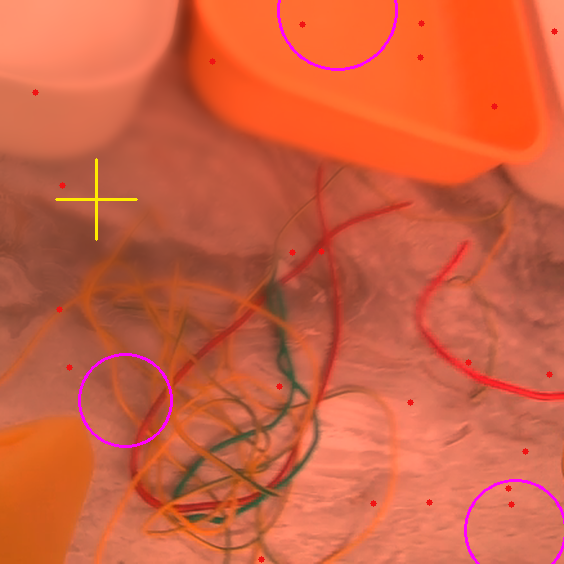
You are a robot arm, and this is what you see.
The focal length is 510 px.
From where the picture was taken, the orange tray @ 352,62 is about 37.5 centimetres away.
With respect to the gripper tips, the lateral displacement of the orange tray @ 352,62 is 1.9 centimetres to the right.
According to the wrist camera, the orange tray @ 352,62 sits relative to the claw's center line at 4.0 centimetres up.
